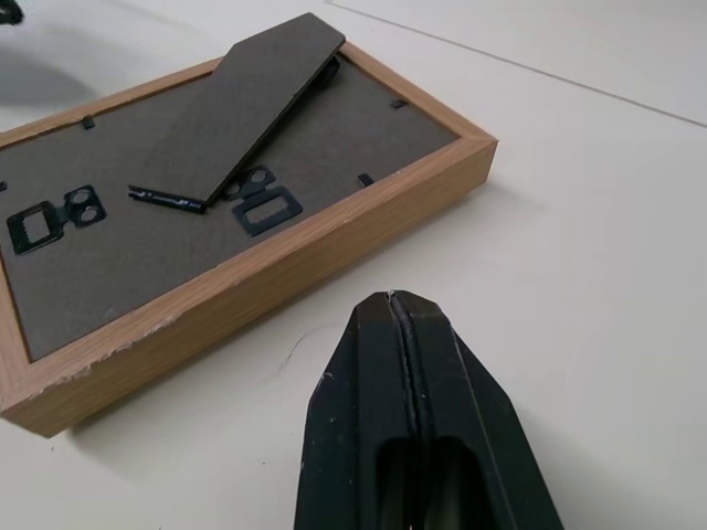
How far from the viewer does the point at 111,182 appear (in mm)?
148

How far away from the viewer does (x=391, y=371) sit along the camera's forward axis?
0.218ft

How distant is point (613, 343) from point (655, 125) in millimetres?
133

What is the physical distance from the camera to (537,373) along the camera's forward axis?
132 mm

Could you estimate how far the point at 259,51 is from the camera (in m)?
0.183

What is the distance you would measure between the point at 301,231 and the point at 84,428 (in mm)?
85

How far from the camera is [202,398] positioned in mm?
128

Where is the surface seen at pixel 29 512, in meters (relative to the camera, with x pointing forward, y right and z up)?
(0.110, -0.083, -0.064)

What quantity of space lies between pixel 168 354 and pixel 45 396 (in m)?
0.030

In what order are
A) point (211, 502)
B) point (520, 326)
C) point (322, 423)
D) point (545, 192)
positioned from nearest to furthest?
1. point (322, 423)
2. point (211, 502)
3. point (520, 326)
4. point (545, 192)

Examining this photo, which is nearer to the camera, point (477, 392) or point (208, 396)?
point (477, 392)

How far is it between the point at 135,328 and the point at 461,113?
0.576 ft

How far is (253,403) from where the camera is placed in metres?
0.127

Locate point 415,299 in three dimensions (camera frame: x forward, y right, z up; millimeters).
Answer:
(86, 13, -7)

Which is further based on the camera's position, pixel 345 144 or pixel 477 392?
pixel 345 144

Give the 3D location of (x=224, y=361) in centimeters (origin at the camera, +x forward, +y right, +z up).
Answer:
(13.5, -3.9, -3.0)

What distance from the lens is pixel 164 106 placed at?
6.89 inches

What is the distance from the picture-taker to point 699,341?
0.140m

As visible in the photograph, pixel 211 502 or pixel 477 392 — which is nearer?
pixel 477 392

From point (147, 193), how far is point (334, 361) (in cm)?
10.2

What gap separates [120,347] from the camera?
110 mm

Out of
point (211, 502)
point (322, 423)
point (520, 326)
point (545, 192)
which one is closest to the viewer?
point (322, 423)

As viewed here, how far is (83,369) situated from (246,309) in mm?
45
